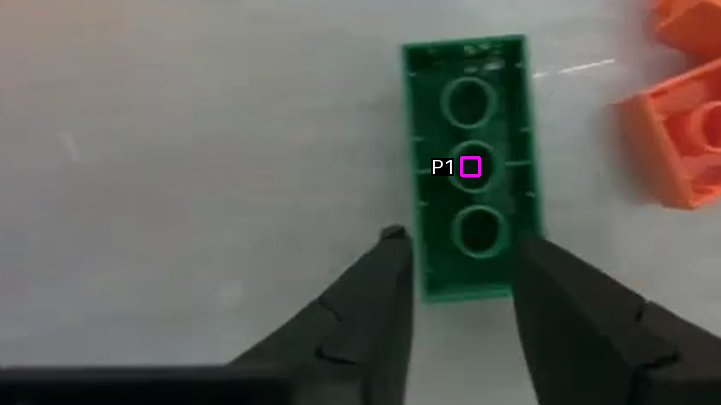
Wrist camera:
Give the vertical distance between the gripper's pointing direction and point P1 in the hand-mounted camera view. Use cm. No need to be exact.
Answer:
up 1 centimeter
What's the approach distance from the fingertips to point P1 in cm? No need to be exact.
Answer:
2 centimeters
